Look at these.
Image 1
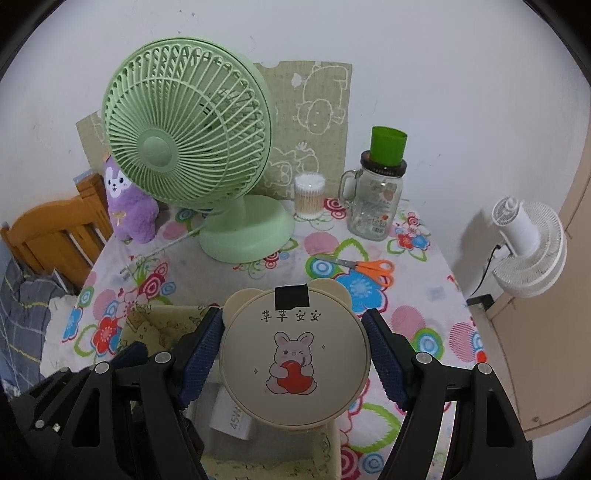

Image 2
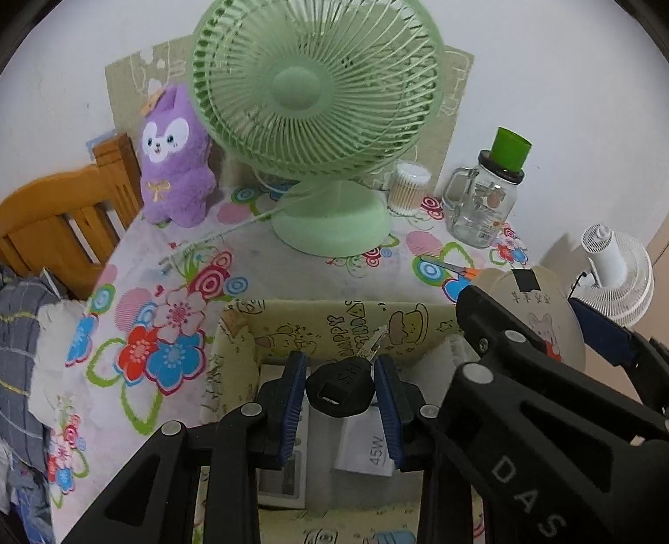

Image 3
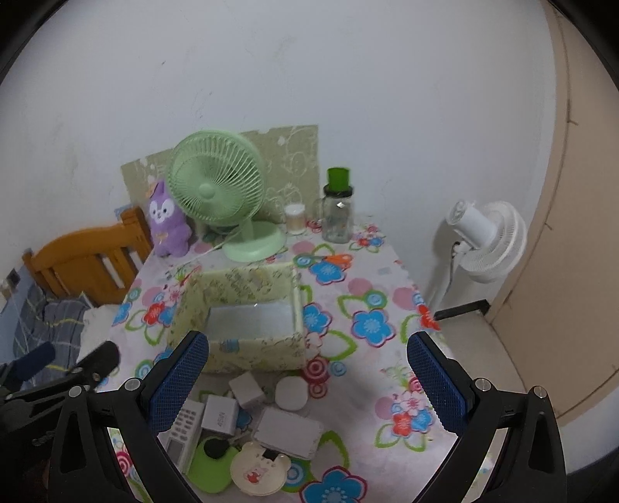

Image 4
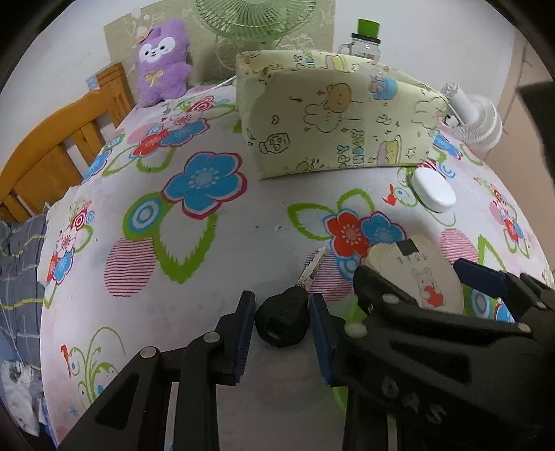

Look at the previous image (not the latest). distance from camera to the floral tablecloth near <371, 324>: 16.3 inches
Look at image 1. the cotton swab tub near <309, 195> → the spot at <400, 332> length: 10.5 inches
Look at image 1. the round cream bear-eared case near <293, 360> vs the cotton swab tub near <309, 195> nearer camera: The round cream bear-eared case
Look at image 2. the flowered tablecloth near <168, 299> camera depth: 11.1 inches
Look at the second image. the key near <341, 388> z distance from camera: 4.3 inches
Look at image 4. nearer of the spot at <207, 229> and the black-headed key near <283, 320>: The black-headed key near <283, 320>
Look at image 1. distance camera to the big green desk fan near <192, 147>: 7.0 inches
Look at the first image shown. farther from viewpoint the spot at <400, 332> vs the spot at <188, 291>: The spot at <188, 291>
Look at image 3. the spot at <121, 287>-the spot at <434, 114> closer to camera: The spot at <434, 114>
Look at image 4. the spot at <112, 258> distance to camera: 5.7 inches
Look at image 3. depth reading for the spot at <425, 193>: 27.9 inches
